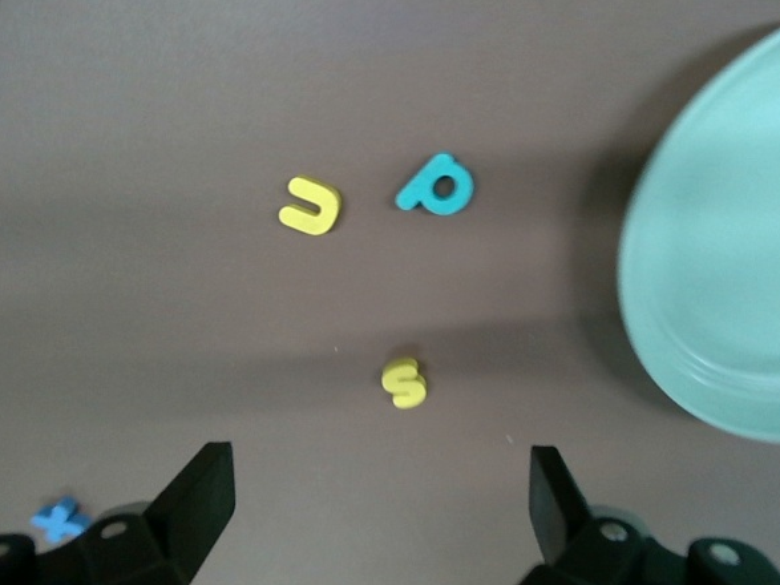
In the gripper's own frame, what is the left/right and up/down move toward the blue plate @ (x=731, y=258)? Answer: To line the gripper up with the blue plate @ (x=731, y=258) in its own frame, it should move 15.8 cm right and 5.6 cm up.
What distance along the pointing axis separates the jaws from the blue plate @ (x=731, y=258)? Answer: Along the tool axis, the blue plate @ (x=731, y=258) sits beyond the tool tip by 8.2 cm.
